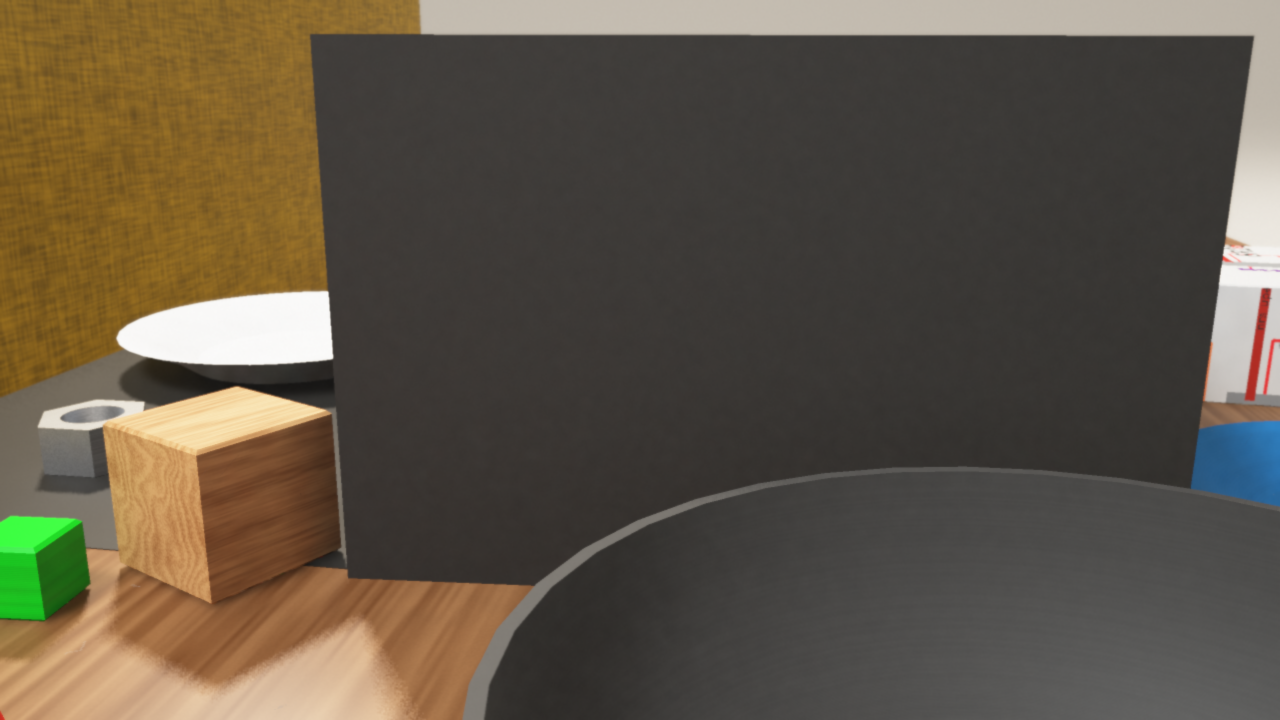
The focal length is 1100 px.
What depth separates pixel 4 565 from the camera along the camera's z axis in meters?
0.32

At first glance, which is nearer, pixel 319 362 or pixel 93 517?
pixel 93 517

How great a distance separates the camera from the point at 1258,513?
22.9 cm

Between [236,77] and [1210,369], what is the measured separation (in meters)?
1.01

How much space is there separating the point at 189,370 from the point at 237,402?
254mm

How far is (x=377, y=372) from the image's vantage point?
339mm

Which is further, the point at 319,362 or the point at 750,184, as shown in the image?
the point at 319,362

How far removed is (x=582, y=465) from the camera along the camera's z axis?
34.1cm

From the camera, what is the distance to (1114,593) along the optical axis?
0.799 feet

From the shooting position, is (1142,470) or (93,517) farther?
(93,517)

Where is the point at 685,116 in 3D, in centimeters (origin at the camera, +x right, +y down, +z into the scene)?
(1.3, -6.9, 31.2)

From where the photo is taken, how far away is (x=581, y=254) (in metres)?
0.32

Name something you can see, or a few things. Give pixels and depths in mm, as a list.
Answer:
- block (223, 490): 334 mm

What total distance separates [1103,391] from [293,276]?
116.2 centimetres

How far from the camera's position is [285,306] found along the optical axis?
693 mm

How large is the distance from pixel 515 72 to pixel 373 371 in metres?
0.10

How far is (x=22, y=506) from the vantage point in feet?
1.36

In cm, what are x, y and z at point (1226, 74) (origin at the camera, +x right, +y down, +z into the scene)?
(15.9, -7.7, 29.7)
